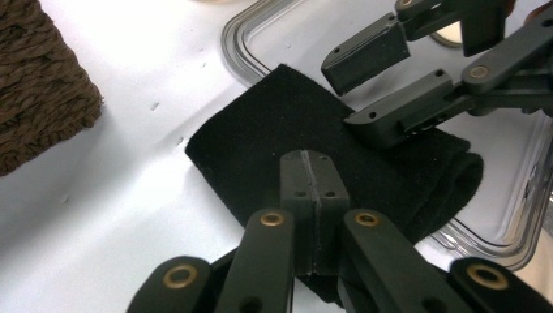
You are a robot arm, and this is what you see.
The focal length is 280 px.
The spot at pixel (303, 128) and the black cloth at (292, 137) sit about 0.6 centimeters from each other.
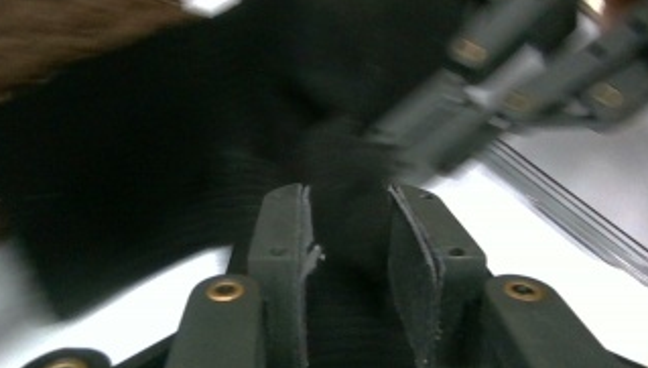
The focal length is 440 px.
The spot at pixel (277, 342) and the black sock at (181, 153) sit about 8.6 centimeters from each other.
